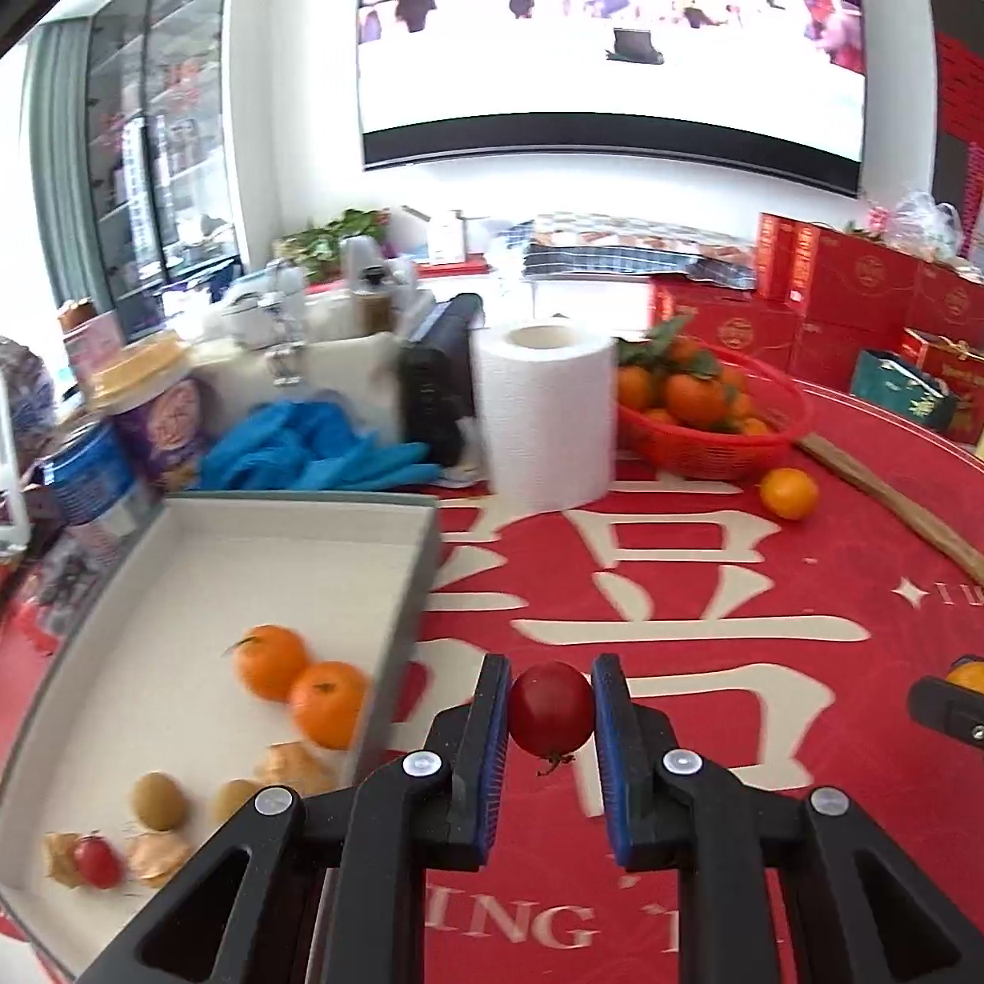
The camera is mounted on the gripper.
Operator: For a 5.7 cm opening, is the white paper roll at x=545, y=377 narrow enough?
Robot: no
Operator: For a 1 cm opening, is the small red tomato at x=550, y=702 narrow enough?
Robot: no
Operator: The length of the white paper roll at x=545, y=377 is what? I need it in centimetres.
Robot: 11.6 cm
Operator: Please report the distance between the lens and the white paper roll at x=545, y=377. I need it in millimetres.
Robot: 240 mm
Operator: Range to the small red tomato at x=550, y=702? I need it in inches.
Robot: 4.2 in
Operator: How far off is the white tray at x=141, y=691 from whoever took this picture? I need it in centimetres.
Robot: 19.0 cm
